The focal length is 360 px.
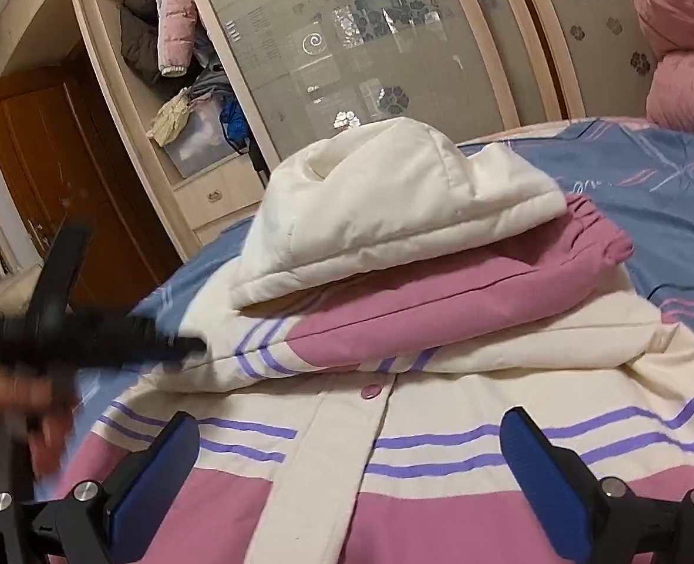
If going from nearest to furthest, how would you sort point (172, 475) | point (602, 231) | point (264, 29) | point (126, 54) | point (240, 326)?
point (172, 475) → point (602, 231) → point (240, 326) → point (264, 29) → point (126, 54)

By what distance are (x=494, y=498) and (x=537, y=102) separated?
3.635 ft

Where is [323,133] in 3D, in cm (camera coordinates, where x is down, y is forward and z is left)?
(-47.6, 108.9, 7.6)

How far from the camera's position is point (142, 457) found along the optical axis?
77mm

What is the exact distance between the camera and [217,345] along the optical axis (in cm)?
28.7

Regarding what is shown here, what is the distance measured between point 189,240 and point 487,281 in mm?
1475

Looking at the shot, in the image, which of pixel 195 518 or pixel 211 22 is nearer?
pixel 195 518

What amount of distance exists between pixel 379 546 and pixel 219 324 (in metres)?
0.229

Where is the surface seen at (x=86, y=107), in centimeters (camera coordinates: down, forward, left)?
(-118.8, 172.1, 170.2)

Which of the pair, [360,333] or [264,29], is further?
[264,29]

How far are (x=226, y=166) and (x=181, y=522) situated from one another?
4.263ft

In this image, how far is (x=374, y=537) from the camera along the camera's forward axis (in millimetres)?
146

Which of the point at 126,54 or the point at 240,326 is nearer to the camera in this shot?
the point at 240,326

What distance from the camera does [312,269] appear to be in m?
0.249

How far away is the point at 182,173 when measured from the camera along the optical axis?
4.496ft

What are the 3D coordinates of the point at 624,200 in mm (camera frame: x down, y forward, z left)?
(-113, 358, -354)

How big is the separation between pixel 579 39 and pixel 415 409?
1132 mm

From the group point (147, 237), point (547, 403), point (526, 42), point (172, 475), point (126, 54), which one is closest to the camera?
point (172, 475)

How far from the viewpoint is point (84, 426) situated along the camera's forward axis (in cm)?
34.4

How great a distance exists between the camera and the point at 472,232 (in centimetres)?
21.7

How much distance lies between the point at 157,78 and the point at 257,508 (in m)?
1.542

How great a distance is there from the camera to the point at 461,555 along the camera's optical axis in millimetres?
121

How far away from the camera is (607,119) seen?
650mm
